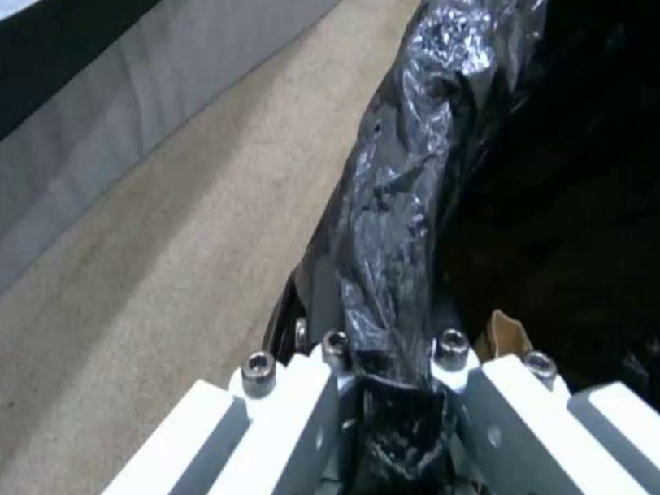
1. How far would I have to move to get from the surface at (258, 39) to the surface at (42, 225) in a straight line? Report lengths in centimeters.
39.1
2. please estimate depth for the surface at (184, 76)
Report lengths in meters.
0.578
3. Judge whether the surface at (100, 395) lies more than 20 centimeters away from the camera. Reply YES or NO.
YES.
